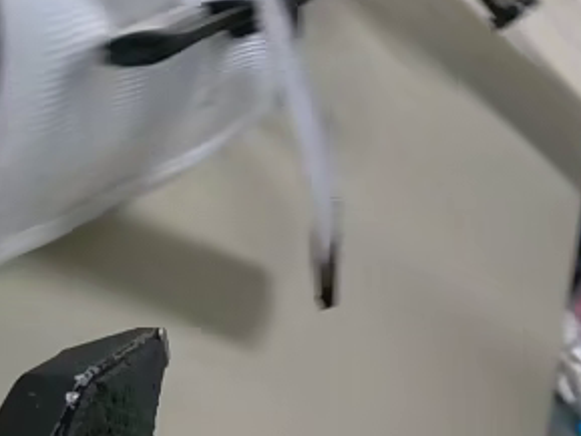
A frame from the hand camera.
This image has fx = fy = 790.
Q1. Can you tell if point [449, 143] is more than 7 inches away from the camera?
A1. Yes.

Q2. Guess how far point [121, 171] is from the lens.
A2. 7.1 inches from the camera.

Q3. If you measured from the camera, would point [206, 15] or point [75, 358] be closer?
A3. Point [75, 358] is closer.

